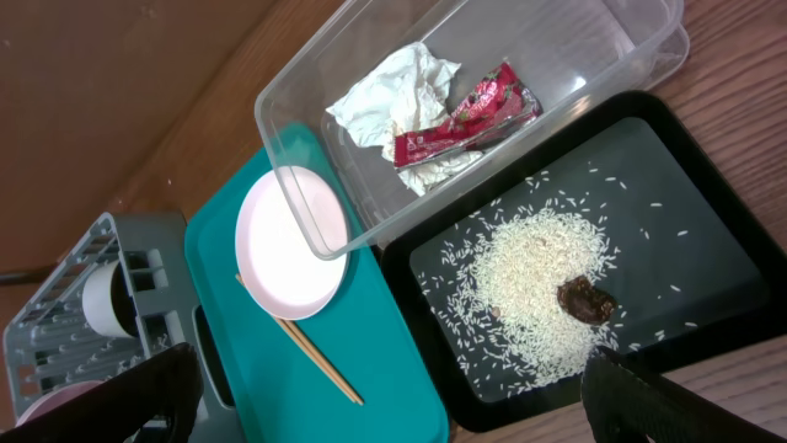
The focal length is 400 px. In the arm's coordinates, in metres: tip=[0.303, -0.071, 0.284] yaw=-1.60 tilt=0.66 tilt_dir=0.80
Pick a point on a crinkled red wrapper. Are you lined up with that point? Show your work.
Crinkled red wrapper: pixel (501, 103)
Spot straight below the gripper: (556, 262)
Error right in the picture ≈ -0.045 m
Error up in the picture ≈ 0.139 m
Picture right, in the arm's axes = (cos(yaw), sin(yaw)) = (cos(-1.60), sin(-1.60)) = (-0.029, -1.000)
Picture up, in the arm's axes = (-sin(yaw), cos(yaw)) = (1.000, -0.029)
Move = error right · picture right + error up · picture up = -0.045 · (-0.029, -1.000) + 0.139 · (1.000, -0.029) = (0.140, 0.041) m
Target = tip + move = (0.303, -0.071) + (0.140, 0.041) = (0.443, -0.030) m
Length of the move = √(0.140² + 0.041²) = 0.146 m
Lined up (within 0.02 m)? 0.146 ≥ 0.02, so no
